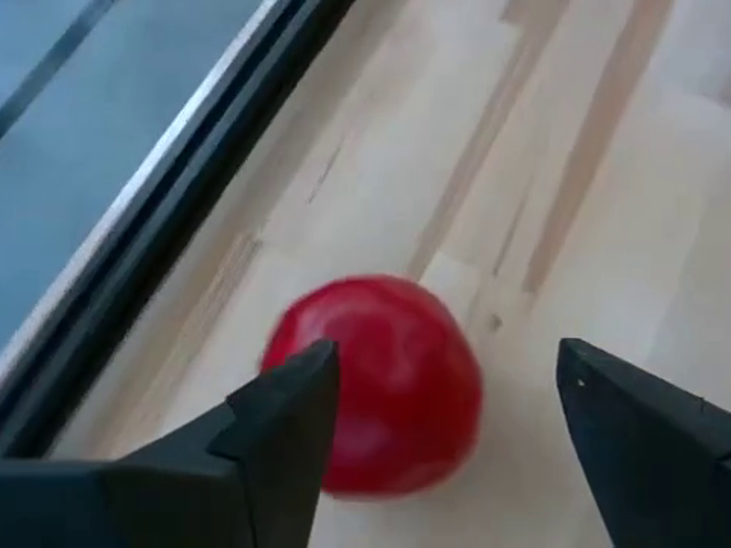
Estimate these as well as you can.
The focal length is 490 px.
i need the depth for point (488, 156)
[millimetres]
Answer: about 206 millimetres
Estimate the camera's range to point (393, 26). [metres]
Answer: about 0.237 metres
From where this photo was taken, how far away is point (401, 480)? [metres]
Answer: about 0.132 metres
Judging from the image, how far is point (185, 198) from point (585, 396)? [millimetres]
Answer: about 175 millimetres
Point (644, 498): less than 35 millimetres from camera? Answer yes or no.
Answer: no
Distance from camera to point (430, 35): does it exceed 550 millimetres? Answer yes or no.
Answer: no
